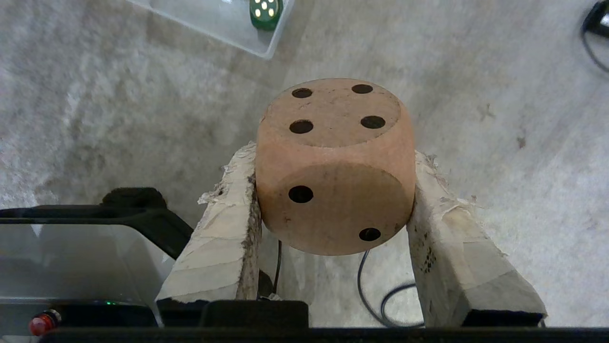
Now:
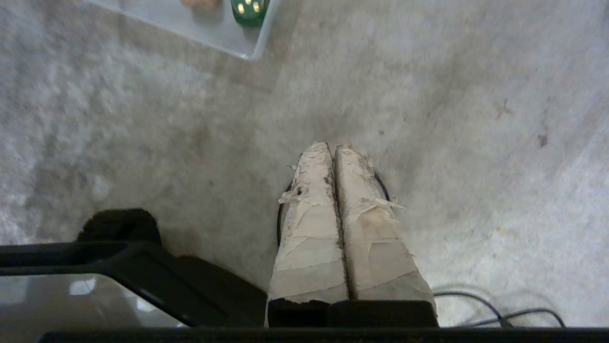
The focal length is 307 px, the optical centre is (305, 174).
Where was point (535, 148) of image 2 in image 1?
[514, 149]
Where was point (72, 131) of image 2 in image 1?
[96, 116]
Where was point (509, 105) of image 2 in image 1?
[491, 109]
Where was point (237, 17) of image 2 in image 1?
[253, 21]
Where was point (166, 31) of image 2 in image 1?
[189, 31]
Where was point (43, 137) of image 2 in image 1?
[69, 121]
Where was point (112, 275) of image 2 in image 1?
[135, 227]
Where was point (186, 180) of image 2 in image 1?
[197, 165]
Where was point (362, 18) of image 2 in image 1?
[363, 28]
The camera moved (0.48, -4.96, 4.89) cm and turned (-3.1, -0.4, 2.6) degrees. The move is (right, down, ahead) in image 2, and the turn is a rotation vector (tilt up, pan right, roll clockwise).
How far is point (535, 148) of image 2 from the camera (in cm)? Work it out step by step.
In image 1: (514, 149)
Lens distortion: small
With the camera's turn undone = (514, 149) rotated by (3.1, 0.4, -2.6) degrees = (517, 122)
Disparity in y = 122 − 148 = -26 px
Pixels from centre = 122 − 174 = -52 px
Depth = (focal length × move down − pixels from centre × move ahead) / disparity = (307 × (-4.96) − (-52) × 4.89) / (-26) = (-1522.72 − (-254.28)) / (-26) = -1268.44 / (-26) = 48.8 cm
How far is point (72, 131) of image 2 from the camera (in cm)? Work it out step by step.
In image 1: (96, 116)
Lens distortion: small
With the camera's turn undone = (96, 116) rotated by (3.1, 0.4, -2.6) degrees = (94, 109)
Disparity in x = 94 − 72 = 22 px
Pixels from centre = 94 − 305 = -211 px
Depth = (focal length × move right − pixels from centre × move ahead) / disparity = (307 × 0.48 − (-211) × 4.89) / 22 = (147.36 − (-1031.79)) / 22 = 1179.15 / 22 = 53.6 cm
